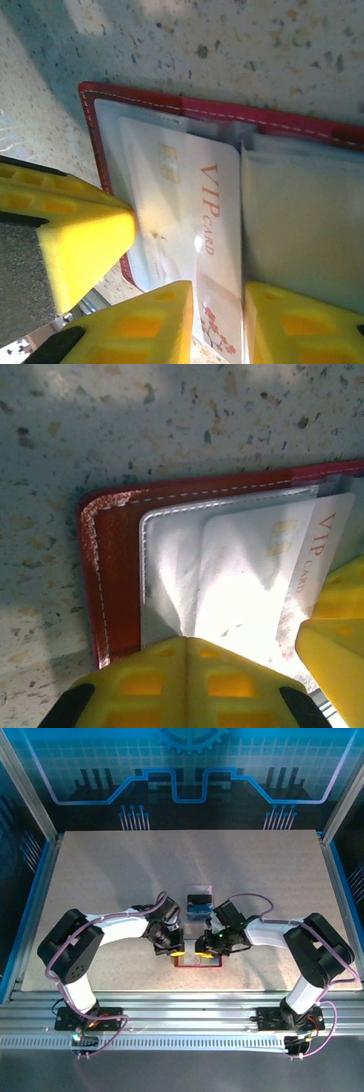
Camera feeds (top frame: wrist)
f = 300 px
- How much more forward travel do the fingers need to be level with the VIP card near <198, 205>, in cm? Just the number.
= 1.1
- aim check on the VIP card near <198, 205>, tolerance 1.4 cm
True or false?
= false
